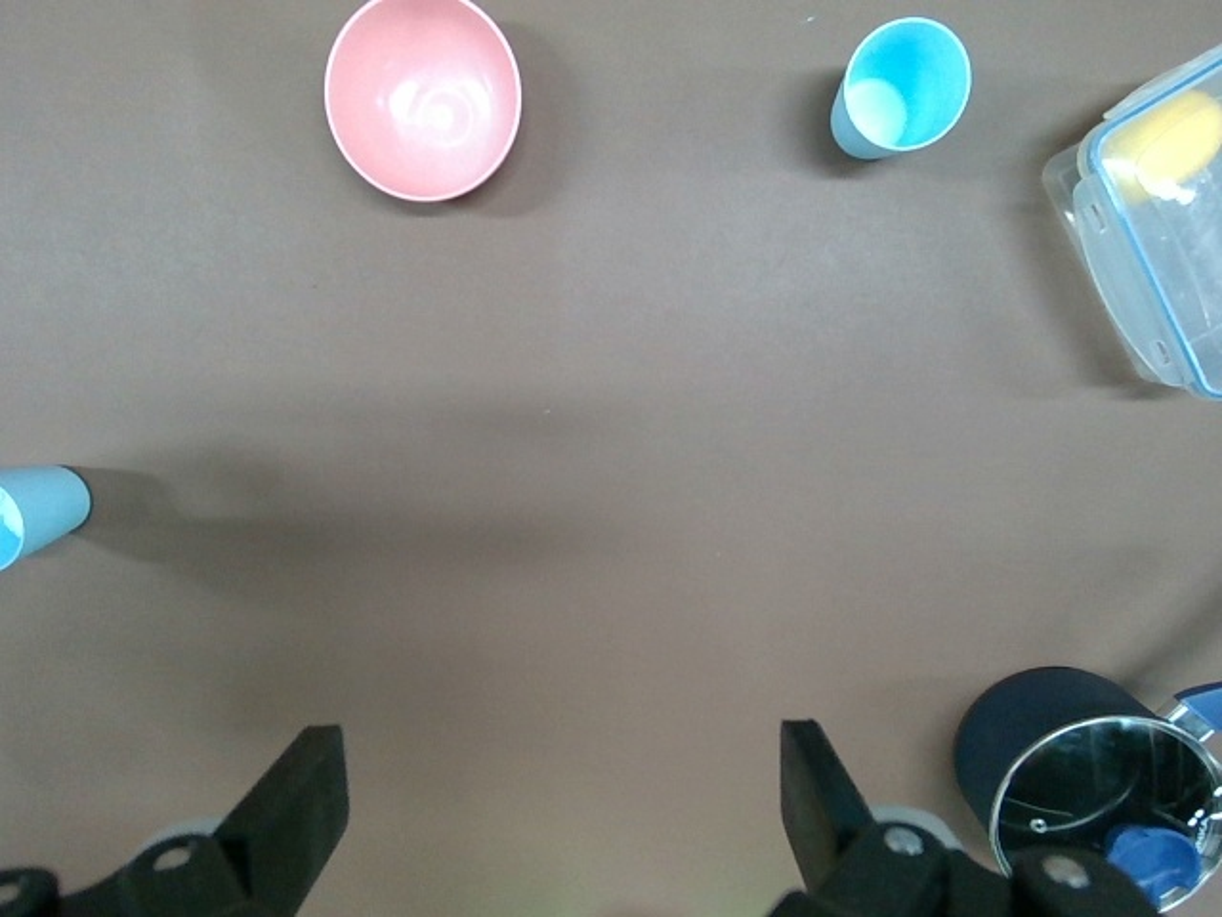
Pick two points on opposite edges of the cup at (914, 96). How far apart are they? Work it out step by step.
Physical size ≈ 8.2 cm
Edges: (846, 71), (960, 113)
Size in the image = √((960 − 846)² + (113 − 71)²) = 121 px
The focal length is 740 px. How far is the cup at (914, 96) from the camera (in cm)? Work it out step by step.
Distance = focal length × physical size / size in the image = 740 × 8.2 / 121 = 50.1 cm
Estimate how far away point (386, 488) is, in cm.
60.2
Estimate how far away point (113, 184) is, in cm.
56.2
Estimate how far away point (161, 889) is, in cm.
9.6
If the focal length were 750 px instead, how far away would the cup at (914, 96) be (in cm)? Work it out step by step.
Distance = focal length × physical size / size in the image = 750 × 8.2 / 121 = 50.8 cm
